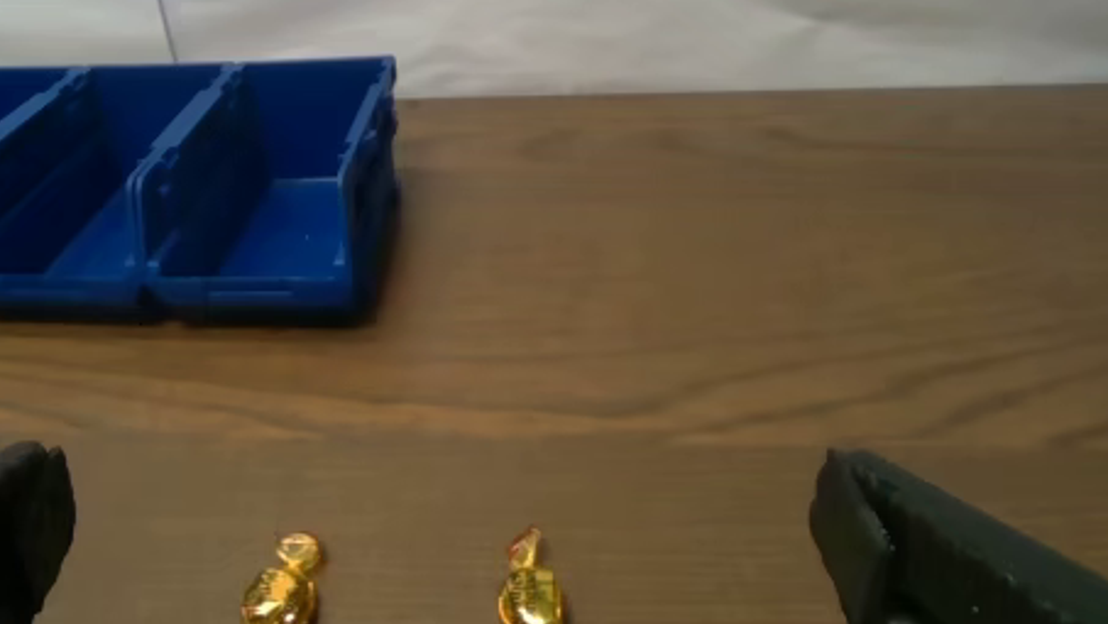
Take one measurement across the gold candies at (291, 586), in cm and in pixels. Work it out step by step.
Real size ≈ 2.1 cm
Edge pixels: (253, 582), (316, 590)
Apparent size = √((316 − 253)² + (590 − 582)²) = 64 px
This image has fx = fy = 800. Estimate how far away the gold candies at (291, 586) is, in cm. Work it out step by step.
Depth = focal length × real size ÷ apparent size = 800 × 2.1 ÷ 64 = 26.2 cm
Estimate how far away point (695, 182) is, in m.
0.482
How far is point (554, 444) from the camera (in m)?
0.314
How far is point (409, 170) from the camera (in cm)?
51.7
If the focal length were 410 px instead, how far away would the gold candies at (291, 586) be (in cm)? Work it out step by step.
Depth = focal length × real size ÷ apparent size = 410 × 2.1 ÷ 64 = 13.5 cm
